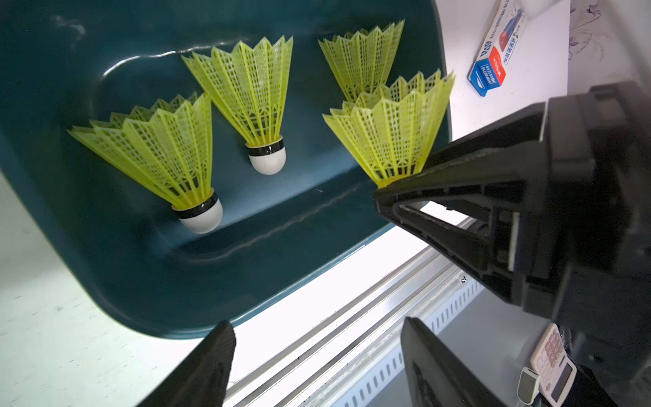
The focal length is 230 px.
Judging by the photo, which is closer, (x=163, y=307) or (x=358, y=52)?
(x=163, y=307)

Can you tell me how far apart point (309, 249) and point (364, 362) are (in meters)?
0.190

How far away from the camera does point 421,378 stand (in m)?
0.083

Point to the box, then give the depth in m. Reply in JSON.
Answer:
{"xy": [141, 282], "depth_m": 0.120}

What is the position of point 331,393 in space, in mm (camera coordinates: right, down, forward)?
(11, 199, 250)

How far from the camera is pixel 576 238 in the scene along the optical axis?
0.071m

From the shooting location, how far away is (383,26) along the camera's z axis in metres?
0.184

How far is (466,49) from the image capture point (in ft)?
0.930

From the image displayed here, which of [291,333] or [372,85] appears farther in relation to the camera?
[291,333]

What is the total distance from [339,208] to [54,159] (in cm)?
16.8

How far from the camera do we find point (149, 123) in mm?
102

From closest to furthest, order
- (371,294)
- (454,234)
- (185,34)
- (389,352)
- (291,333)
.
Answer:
(454,234) < (185,34) < (291,333) < (371,294) < (389,352)

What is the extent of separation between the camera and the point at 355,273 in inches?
9.68

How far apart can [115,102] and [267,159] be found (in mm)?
92

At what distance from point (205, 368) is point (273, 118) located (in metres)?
0.125

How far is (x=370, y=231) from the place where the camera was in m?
0.163

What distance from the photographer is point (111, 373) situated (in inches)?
6.08

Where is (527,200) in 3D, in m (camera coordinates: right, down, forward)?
(0.068, 0.000, 0.076)
